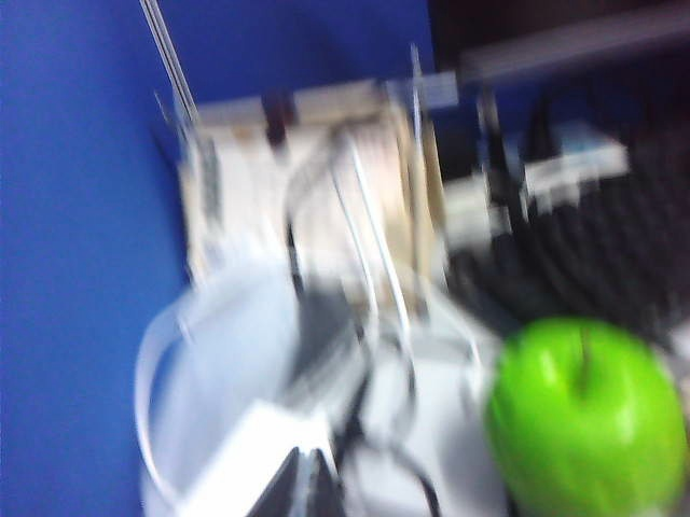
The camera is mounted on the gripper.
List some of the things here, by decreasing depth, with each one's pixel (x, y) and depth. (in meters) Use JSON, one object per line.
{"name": "black cable", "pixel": [540, 144], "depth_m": 0.456}
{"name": "black cable", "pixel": [298, 280], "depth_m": 0.358}
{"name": "black keyboard", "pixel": [620, 255], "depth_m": 0.317}
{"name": "clear plastic container", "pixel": [240, 339], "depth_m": 0.301}
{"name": "black cable", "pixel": [352, 432], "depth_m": 0.285}
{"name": "black cable", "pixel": [405, 461], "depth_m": 0.268}
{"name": "green apple", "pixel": [582, 418], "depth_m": 0.189}

